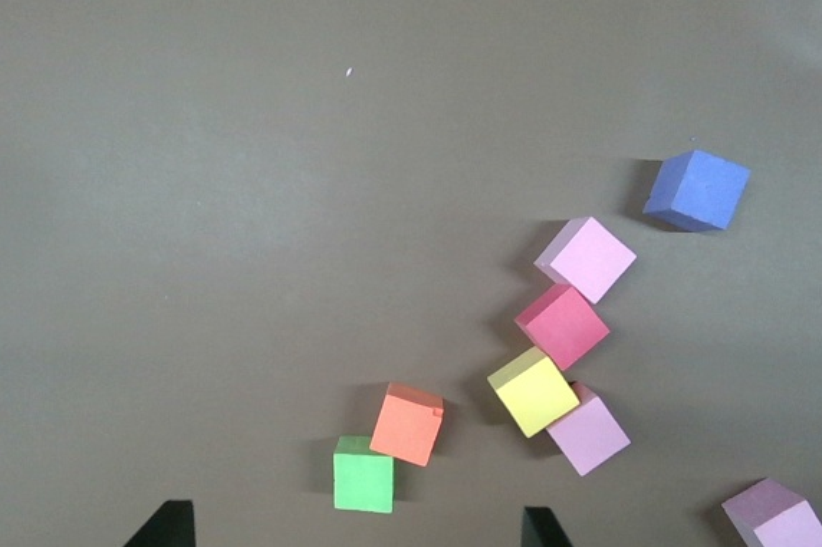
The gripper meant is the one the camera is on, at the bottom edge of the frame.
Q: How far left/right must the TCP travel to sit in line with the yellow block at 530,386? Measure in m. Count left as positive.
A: -0.144
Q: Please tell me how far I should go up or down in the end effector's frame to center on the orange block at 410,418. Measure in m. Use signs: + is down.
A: 0.064
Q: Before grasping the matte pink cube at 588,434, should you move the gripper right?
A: Yes.
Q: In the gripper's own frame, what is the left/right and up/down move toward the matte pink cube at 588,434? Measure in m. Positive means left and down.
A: -0.202, 0.080
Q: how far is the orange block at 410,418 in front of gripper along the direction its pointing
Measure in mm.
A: 382
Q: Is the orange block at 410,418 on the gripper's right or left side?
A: right
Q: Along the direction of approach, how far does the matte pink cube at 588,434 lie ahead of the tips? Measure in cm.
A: 38.0
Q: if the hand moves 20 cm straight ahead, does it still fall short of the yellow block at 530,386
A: Yes.
